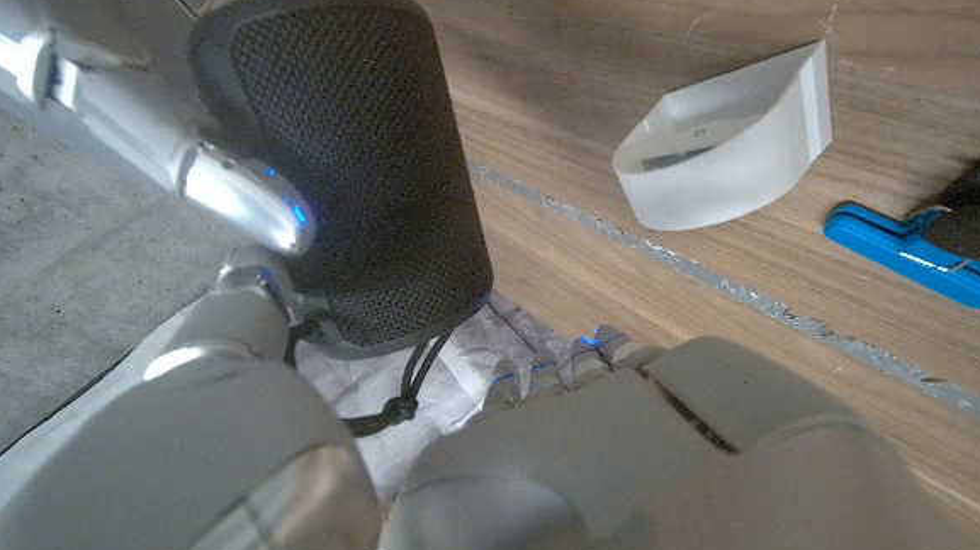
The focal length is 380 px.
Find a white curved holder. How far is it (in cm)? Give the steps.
Location: (729, 134)
Edges: (620, 184), (829, 111)
Size in pixels = sqrt((829 - 620)^2 + (184 - 111)^2) = 221 px
True size ≈ 9.9 cm
Distance from the camera = focal length * true size / size in pixels = 380 * 9.9 / 221 = 17.0 cm
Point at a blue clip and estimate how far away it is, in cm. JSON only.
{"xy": [918, 253], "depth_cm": 18.3}
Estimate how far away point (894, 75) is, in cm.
16.0
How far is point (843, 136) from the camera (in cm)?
18.6
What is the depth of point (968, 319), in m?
0.20
